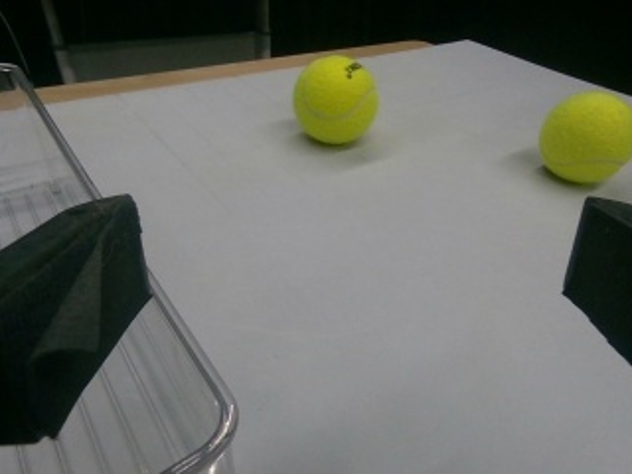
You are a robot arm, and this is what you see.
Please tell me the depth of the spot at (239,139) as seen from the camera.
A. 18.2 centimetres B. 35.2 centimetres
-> B.
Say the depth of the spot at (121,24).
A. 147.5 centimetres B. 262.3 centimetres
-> A.
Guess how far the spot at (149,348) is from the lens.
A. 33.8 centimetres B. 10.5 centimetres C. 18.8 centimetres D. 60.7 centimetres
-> C.
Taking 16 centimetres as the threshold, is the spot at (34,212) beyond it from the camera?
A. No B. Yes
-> B.
